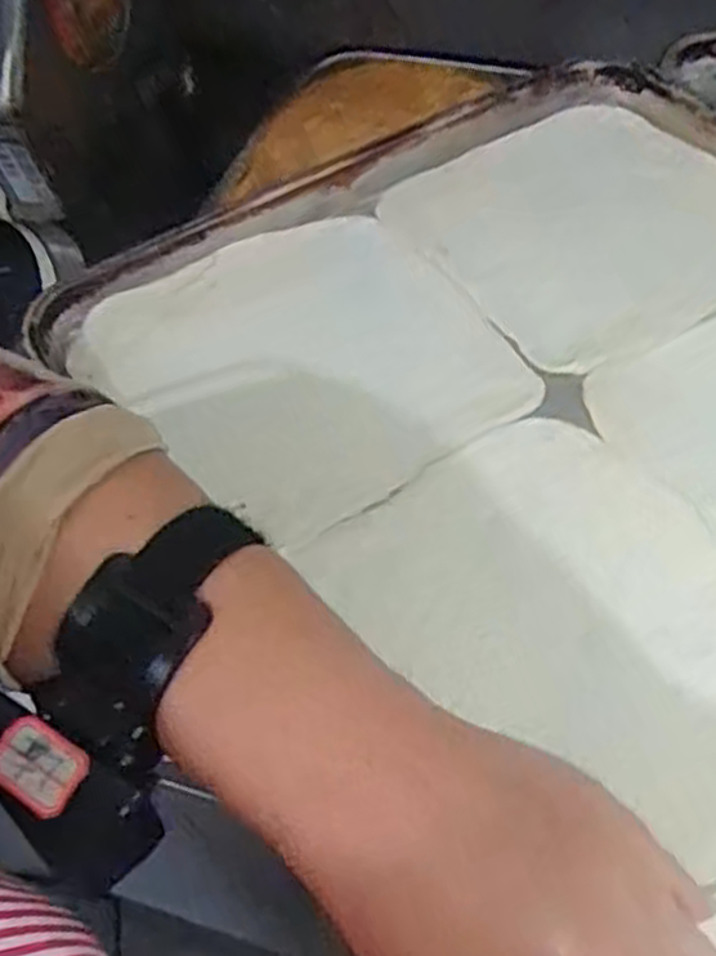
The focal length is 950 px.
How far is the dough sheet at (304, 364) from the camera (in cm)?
48.1
